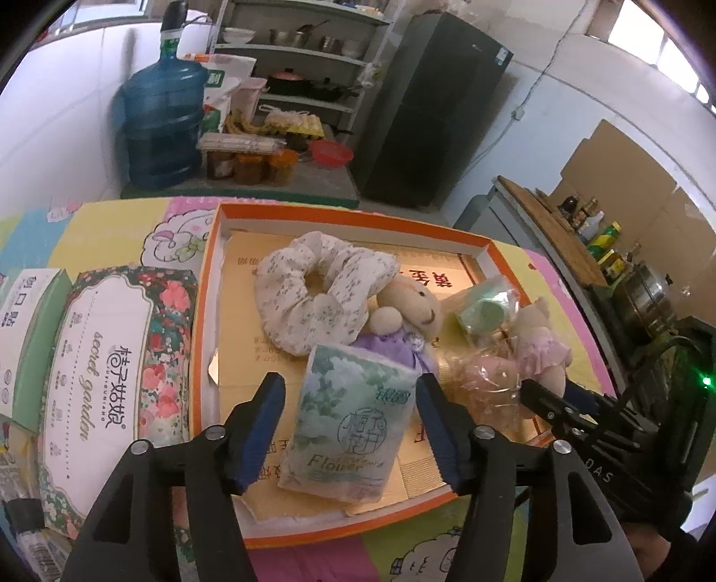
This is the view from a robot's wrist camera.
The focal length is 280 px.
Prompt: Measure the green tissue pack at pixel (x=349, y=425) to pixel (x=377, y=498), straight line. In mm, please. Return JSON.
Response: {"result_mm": 47}

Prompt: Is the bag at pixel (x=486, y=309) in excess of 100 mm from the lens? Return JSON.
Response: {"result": true}

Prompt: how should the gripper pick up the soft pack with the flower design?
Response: close the jaws gently on its two sides so the soft pack doesn't get crushed, then lift it straight up out of the box.

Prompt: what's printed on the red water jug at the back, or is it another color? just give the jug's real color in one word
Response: blue

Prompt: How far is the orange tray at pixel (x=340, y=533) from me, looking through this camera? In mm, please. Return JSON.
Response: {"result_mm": 94}

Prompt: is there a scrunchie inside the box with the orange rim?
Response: yes, a pale patterned scrunchie is lying in the box.

